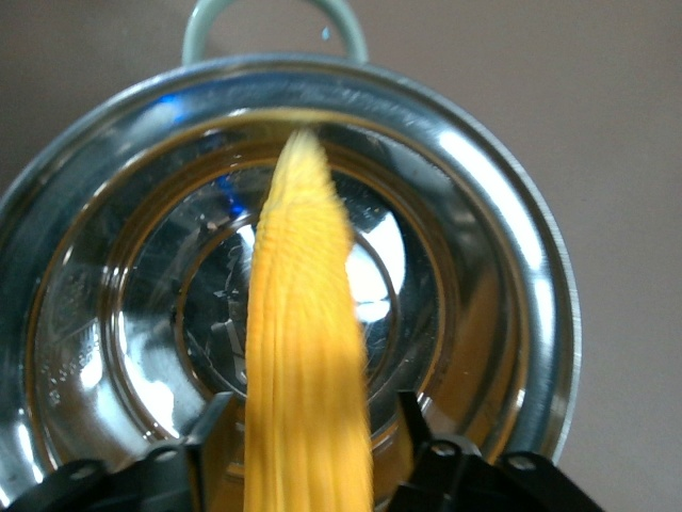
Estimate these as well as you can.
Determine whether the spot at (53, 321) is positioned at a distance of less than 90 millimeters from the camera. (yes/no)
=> No.
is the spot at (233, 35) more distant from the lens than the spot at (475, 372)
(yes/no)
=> Yes.
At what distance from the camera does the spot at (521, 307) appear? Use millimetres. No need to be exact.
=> Approx. 186 millimeters.
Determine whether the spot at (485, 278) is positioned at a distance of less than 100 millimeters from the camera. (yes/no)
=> No.
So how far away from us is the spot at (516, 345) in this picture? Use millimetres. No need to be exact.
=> Approx. 192 millimeters.
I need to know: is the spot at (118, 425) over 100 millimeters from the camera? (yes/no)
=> Yes.
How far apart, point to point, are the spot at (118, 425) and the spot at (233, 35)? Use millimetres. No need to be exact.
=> Approx. 240 millimeters.
